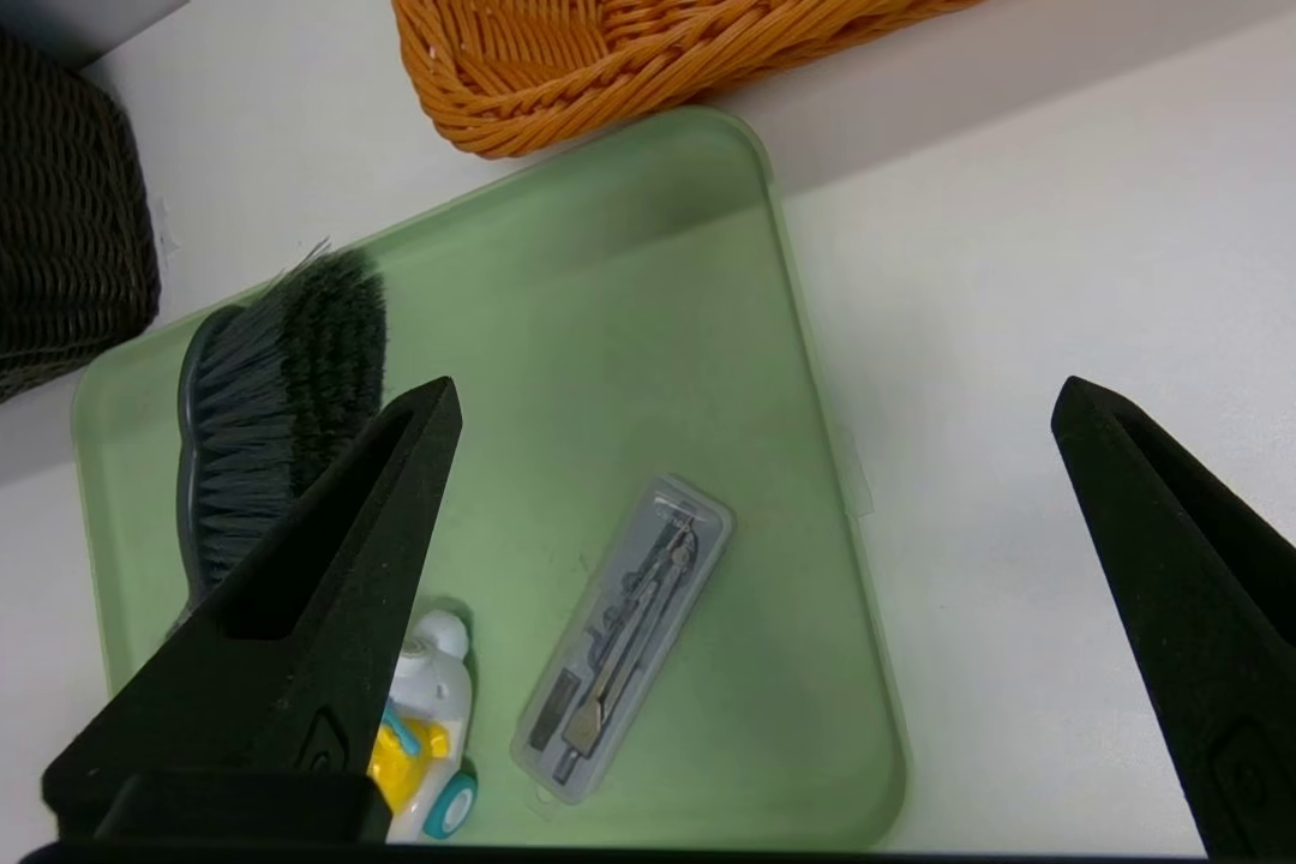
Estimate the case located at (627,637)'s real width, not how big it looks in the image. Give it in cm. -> About 3.9 centimeters
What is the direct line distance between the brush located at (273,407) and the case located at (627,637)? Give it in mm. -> About 158 millimeters
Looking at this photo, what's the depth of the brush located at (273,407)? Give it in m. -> About 0.291 meters
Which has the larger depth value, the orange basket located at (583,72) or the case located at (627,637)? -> The case
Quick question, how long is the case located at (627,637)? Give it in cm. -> About 12.6 centimeters
